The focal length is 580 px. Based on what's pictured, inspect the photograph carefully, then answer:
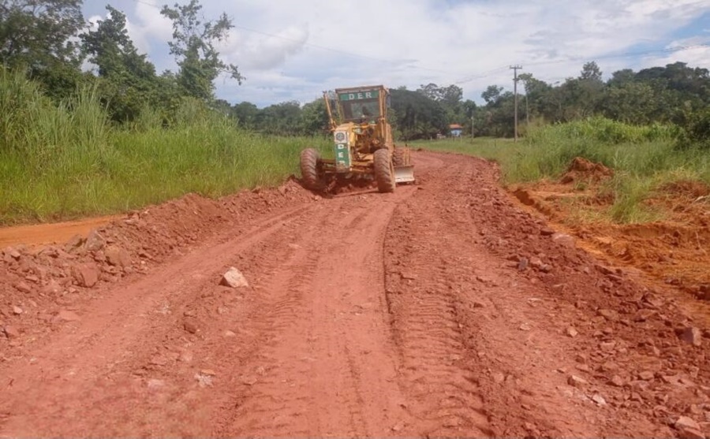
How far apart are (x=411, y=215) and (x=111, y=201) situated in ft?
17.6

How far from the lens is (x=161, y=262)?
7.69m

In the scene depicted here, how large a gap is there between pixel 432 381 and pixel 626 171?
1124cm

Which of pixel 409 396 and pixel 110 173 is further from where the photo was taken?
pixel 110 173

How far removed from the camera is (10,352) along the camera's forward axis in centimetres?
451

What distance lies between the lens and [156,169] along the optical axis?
12078 mm

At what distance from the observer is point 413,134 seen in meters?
69.4

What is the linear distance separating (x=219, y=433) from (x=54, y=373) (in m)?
1.52

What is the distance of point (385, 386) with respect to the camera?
385 cm

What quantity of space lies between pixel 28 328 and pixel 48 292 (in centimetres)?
91

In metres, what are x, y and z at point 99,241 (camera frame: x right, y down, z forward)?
(-3.09, 0.27, 7.07)

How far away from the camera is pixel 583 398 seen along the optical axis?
365cm

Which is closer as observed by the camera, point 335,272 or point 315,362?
point 315,362

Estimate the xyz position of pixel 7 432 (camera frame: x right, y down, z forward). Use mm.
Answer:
(-1990, 1220, 3350)

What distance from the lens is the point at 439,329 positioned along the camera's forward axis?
484cm

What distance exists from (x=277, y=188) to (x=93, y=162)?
410cm

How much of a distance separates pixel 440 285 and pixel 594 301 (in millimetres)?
1486

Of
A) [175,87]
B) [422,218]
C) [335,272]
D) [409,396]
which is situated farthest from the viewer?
[175,87]

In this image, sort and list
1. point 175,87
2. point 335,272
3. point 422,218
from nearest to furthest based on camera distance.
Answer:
point 335,272 → point 422,218 → point 175,87

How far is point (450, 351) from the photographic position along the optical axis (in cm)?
437

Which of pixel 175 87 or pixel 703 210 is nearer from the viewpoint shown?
pixel 703 210

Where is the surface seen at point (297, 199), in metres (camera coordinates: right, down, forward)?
(-1.37, -0.49, 14.02)

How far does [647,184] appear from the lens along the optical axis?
11.0 m
